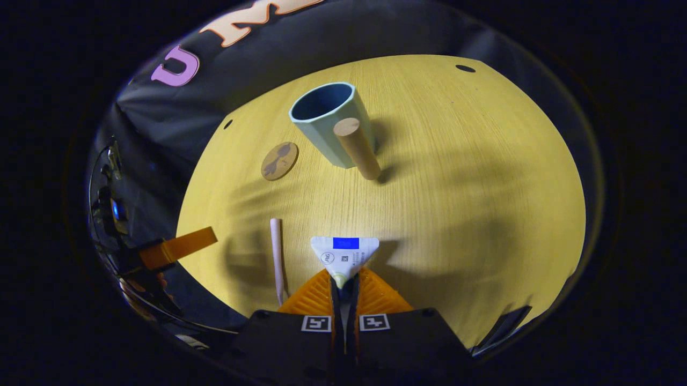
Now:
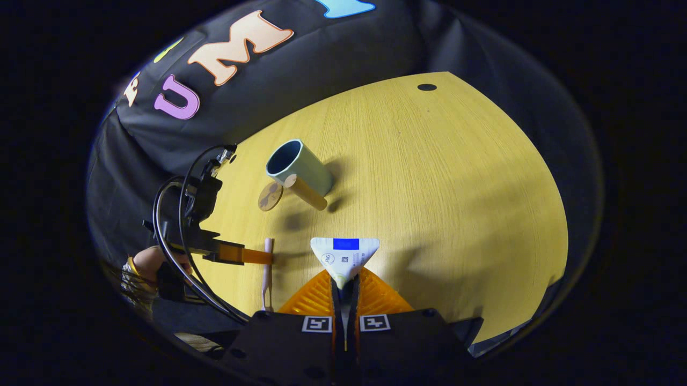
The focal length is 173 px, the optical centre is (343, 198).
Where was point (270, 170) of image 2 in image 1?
[298, 116]
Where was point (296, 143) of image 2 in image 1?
[340, 86]
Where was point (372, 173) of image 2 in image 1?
[431, 139]
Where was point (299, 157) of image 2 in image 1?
[352, 99]
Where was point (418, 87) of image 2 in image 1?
[456, 66]
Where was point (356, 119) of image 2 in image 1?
[393, 82]
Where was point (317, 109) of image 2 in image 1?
[338, 71]
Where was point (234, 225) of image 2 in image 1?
[227, 200]
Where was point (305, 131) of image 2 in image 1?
hidden
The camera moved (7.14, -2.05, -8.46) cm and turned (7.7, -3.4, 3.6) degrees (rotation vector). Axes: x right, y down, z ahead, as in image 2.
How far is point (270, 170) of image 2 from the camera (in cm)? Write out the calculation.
In image 1: (298, 116)
Lens distortion: too large to triangulate
Estimated depth ≈ 25.7 cm
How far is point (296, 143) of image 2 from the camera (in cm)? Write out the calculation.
In image 1: (340, 86)
Lens distortion: too large to triangulate
Estimated depth ≈ 25.8 cm
